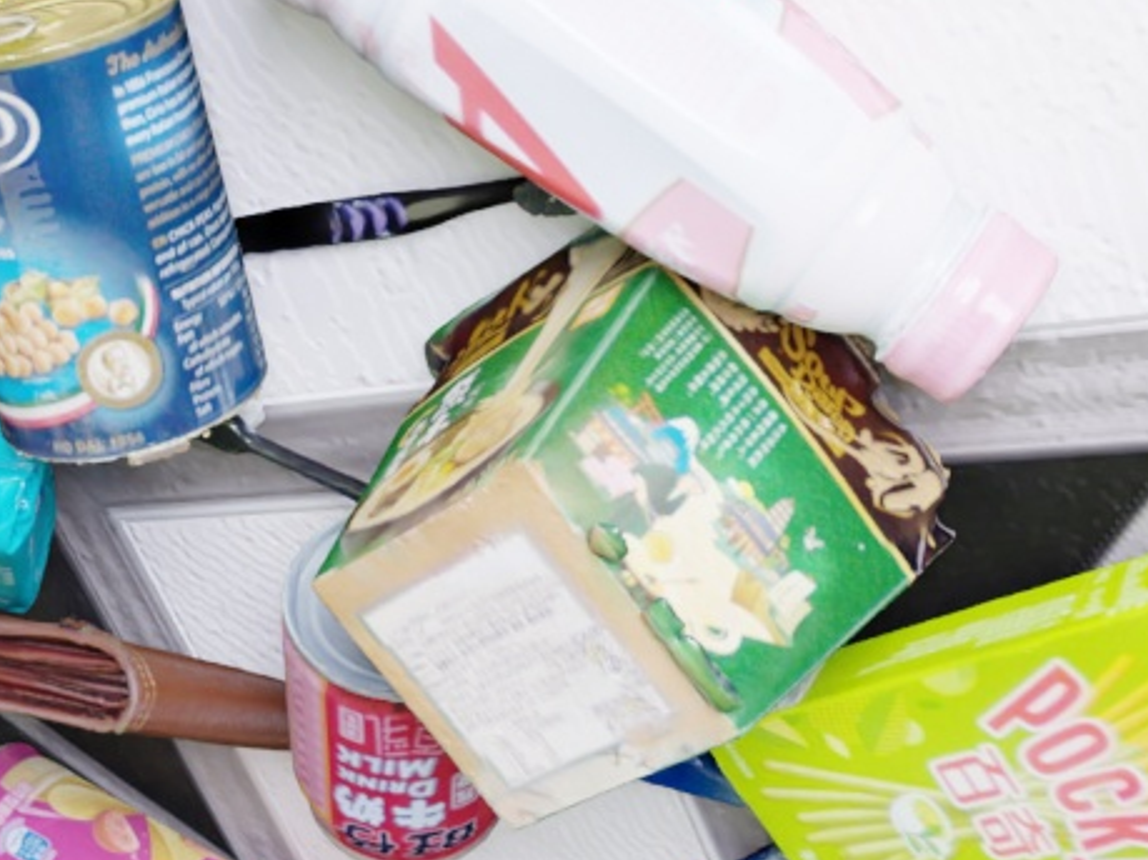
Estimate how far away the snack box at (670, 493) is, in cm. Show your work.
Edges: (406, 704), (845, 339)
True size ≈ 13.5 cm
Size in the image = √((845 − 406)² + (704 − 339)²) = 571 px
Focal length ≈ 2290 px
Depth = focal length × true size ÷ size in the image = 2290 × 13.5 ÷ 571 = 54.1 cm
